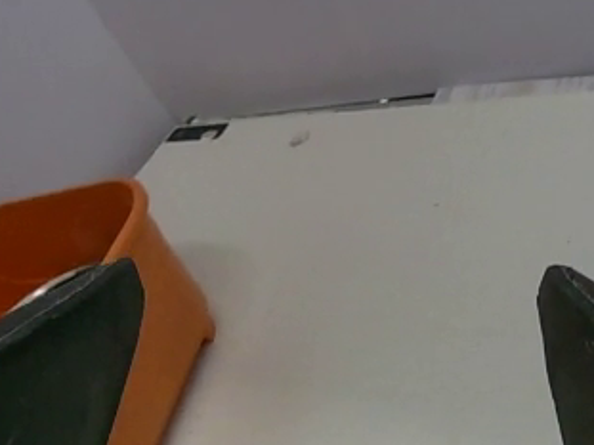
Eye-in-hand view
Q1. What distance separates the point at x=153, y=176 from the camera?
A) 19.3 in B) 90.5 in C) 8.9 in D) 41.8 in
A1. D

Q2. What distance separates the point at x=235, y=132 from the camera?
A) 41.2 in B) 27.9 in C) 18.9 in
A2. A

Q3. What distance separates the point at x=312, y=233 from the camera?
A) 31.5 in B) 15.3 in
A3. A

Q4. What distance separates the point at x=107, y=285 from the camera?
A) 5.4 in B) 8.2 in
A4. A

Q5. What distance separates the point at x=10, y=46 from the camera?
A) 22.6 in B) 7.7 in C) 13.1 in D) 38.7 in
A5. D

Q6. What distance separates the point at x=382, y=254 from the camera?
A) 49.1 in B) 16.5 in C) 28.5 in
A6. C

